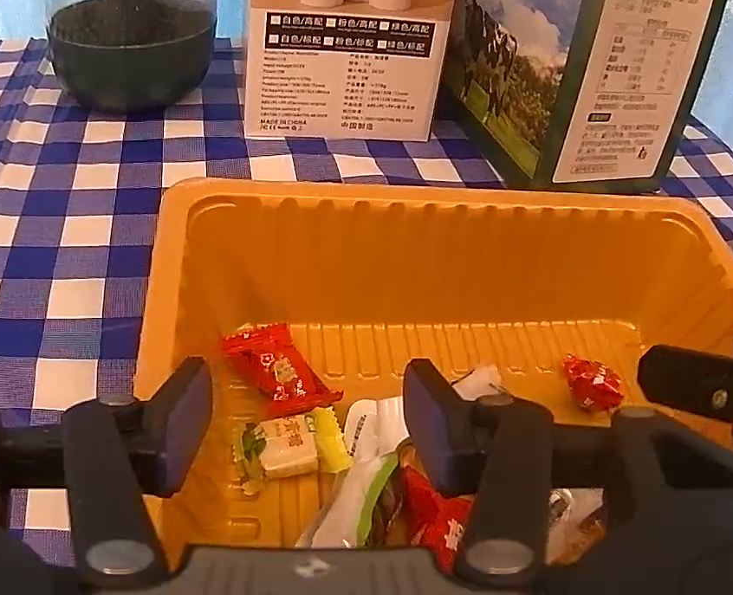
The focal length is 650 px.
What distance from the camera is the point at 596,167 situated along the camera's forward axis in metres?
0.408

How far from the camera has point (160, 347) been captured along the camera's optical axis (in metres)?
0.207

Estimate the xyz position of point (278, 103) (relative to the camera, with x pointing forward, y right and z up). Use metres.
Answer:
(0.415, -0.058, 0.129)

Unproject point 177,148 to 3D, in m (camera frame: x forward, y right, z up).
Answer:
(0.403, -0.124, 0.097)

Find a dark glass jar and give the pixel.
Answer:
(131, 1)

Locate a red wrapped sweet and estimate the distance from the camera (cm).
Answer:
(274, 366), 26.3 cm

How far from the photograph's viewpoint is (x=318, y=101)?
0.418 meters

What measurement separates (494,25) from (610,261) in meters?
0.189

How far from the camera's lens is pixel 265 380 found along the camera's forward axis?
10.39 inches

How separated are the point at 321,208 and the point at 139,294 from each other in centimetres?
10.5

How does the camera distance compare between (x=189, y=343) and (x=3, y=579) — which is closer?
(x=3, y=579)

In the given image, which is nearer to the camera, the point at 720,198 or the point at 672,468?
the point at 672,468

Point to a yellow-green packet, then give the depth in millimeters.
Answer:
(285, 440), 247 millimeters

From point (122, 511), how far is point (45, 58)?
1.707 feet

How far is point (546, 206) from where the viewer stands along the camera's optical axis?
0.292m

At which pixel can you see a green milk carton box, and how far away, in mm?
(588, 31), 332 mm

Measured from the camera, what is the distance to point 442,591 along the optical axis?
6.0 cm

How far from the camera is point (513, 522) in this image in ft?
0.233

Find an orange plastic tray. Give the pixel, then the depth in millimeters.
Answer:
(441, 222), 285 millimeters

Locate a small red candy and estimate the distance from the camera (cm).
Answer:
(593, 382), 28.5 cm

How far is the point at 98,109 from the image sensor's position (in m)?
0.417

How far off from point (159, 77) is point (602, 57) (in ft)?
0.953

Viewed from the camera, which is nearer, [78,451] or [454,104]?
[78,451]
